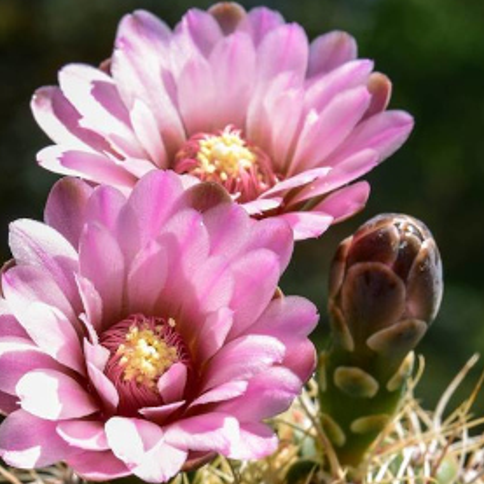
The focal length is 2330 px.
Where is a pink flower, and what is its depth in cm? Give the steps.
Location: (229, 112)
Edges: (37, 95), (407, 130)
Apparent span = √((407 - 37)² + (130 - 95)²) = 372 px
Physical span ≈ 4.9 cm
Depth = focal length × physical span / apparent span = 2330 × 4.9 / 372 = 30.7 cm
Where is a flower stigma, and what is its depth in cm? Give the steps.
Location: (228, 163)
Edges: (182, 147), (276, 179)
Apparent span = √((276 - 182)² + (179 - 147)²) = 99 px
Physical span ≈ 1.3 cm
Depth = focal length × physical span / apparent span = 2330 × 1.3 / 99 = 30.6 cm
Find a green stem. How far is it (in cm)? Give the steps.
Location: (359, 399)
Edges: (341, 463), (373, 353)
Apparent span = √((373 - 341)² + (463 - 353)²) = 115 px
Physical span ≈ 1.6 cm
Depth = focal length × physical span / apparent span = 2330 × 1.6 / 115 = 32.4 cm
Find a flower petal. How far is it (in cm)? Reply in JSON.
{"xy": [6, 362], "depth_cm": 28.2}
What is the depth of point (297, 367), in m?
0.28
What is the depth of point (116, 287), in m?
0.29
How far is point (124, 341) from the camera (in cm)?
29.1
